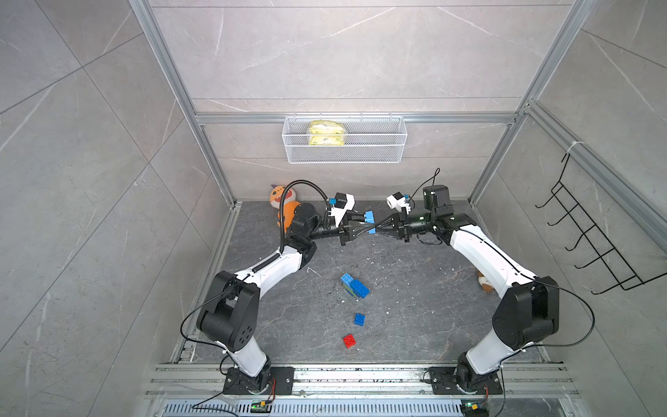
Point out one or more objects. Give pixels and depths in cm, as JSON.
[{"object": "red 2x2 lego brick", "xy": [349, 340], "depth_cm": 81.2}, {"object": "blue 2x2 lego brick", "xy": [359, 319], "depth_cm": 85.2}, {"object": "aluminium base rail", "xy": [164, 381], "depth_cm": 77.1}, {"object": "white wire mesh basket", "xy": [320, 140], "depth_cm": 88.3}]
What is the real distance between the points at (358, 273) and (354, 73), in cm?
70.7
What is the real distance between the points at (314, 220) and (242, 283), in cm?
23.5
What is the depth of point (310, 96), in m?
0.894
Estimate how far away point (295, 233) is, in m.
0.683
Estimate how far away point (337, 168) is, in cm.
112.4
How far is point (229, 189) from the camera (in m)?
1.204
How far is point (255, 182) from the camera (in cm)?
118.1
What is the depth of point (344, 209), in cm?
65.5
